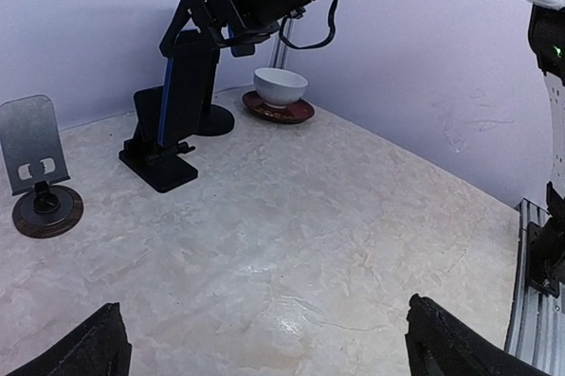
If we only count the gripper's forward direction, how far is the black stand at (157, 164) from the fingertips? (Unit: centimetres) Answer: 35.2
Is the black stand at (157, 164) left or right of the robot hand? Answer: left
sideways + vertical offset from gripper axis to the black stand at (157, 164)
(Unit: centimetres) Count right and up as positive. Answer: [-14.9, -12.6]
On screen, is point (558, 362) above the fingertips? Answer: no
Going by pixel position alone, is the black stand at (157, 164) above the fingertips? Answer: yes
